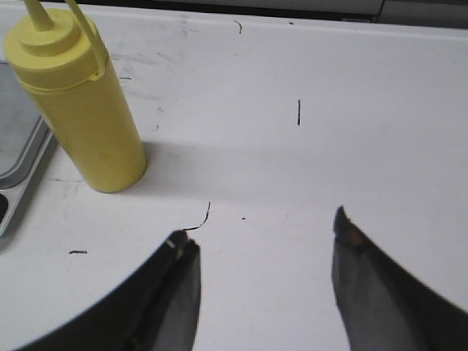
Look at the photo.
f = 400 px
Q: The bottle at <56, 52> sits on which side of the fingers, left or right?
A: left
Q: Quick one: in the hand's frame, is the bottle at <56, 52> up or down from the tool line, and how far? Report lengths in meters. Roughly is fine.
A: up: 0.04
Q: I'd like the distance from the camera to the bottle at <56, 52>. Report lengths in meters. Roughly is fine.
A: 0.26
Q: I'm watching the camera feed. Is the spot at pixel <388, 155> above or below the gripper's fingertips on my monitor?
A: above
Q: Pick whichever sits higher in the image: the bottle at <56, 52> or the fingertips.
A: the bottle at <56, 52>
